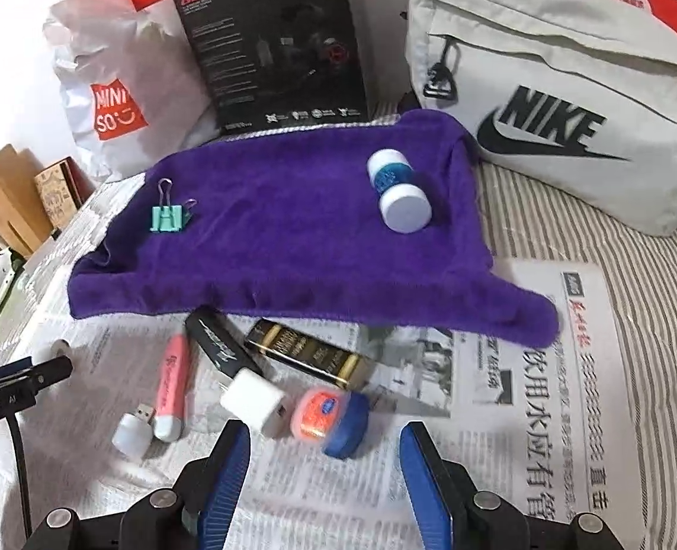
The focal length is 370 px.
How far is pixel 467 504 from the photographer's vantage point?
0.068 metres

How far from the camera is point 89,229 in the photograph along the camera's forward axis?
16.20 inches

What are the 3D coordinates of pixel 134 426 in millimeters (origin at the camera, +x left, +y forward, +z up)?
(125, 183, -88)

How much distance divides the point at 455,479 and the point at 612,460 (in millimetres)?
143

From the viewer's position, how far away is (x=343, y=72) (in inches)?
15.53

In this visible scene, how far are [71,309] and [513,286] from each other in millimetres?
371

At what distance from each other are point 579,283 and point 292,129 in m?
0.392

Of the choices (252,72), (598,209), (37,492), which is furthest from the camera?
(252,72)

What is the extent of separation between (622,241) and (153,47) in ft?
1.794

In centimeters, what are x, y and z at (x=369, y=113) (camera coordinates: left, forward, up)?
(-4.1, 43.8, 20.9)

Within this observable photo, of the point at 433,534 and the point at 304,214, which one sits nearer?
the point at 433,534

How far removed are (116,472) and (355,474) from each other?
154 millimetres

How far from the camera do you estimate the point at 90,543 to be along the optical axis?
50 mm

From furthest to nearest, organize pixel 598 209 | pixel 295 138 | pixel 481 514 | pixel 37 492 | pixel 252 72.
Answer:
1. pixel 252 72
2. pixel 295 138
3. pixel 598 209
4. pixel 37 492
5. pixel 481 514

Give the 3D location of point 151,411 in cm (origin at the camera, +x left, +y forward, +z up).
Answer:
(12.1, 20.1, -8.4)

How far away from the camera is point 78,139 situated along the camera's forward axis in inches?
17.27

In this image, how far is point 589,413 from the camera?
0.161 metres

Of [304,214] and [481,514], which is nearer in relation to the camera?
[481,514]

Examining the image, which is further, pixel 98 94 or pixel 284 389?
pixel 98 94

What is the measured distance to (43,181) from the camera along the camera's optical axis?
67.7cm

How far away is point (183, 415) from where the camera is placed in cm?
20.4

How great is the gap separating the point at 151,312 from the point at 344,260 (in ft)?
0.527

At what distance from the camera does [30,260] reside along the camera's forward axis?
1.969 ft
